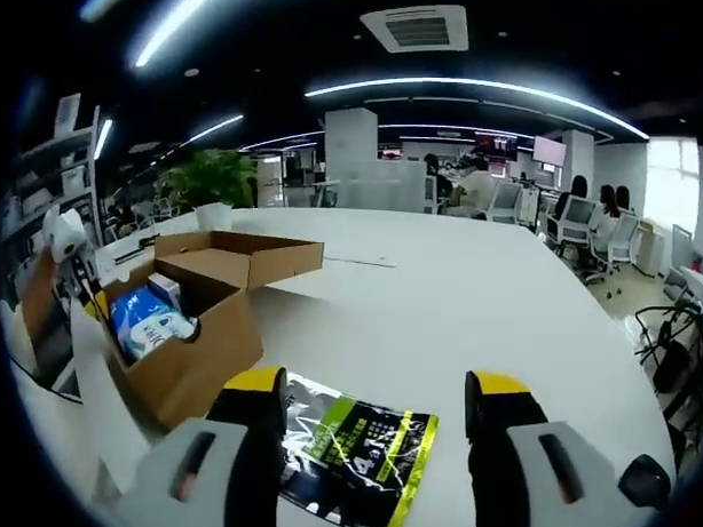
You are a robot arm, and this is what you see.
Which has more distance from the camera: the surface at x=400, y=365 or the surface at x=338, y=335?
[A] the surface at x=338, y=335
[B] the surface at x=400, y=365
A
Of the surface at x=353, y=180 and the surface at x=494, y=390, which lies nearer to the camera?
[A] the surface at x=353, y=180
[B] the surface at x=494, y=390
B
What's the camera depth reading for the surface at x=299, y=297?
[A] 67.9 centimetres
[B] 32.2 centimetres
B
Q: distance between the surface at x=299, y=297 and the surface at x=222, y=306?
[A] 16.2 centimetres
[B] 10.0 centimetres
A
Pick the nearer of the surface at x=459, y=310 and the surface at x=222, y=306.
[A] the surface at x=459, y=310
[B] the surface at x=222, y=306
B
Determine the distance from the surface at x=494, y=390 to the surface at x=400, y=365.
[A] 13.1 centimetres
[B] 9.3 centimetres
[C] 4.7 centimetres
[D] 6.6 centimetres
A
